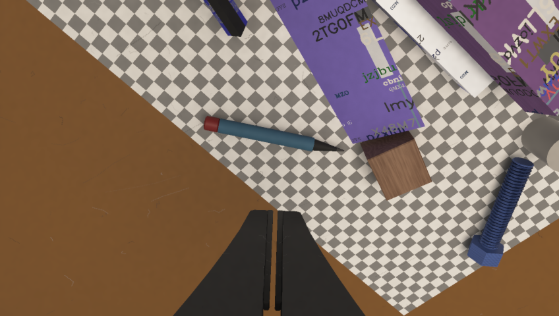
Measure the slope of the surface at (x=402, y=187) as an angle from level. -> Approx. 0 degrees.
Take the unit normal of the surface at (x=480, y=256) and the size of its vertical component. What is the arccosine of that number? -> Approx. 60 degrees.
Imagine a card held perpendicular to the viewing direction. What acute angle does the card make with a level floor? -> Approx. 27 degrees.
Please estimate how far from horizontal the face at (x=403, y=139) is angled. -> Approx. 89 degrees.
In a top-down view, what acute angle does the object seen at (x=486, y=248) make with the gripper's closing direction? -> Approx. 86 degrees.
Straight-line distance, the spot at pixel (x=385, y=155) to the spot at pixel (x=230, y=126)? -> Approx. 12 cm.
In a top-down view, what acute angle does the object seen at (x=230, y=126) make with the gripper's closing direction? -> Approx. 11 degrees.
